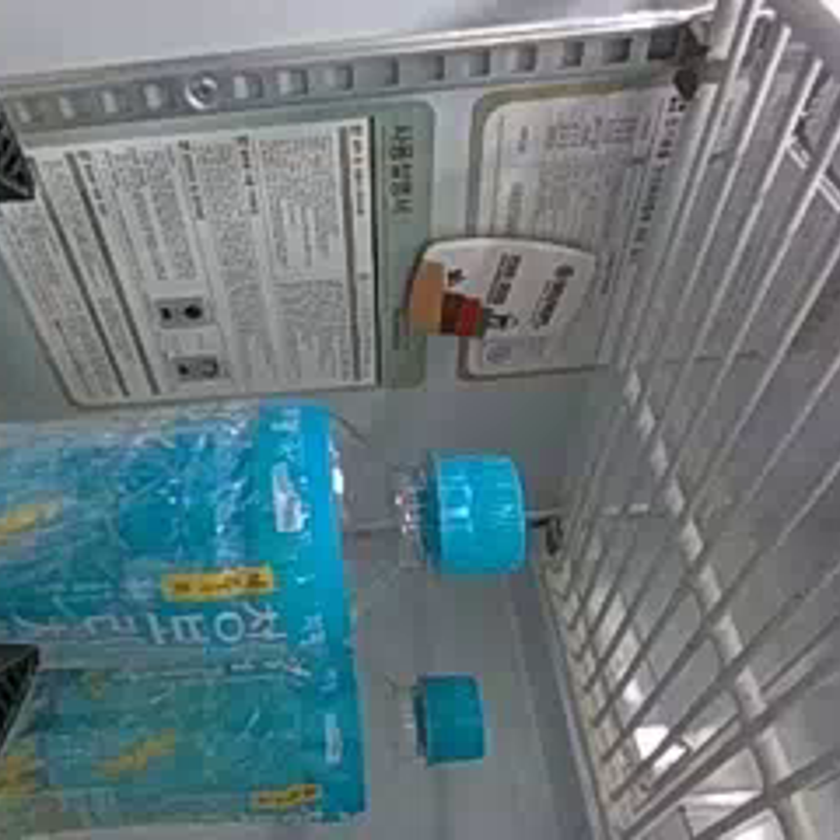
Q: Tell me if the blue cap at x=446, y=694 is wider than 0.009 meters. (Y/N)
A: Y
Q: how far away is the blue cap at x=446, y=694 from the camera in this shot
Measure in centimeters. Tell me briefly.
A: The distance between the lens and the blue cap at x=446, y=694 is 27.8 centimeters.
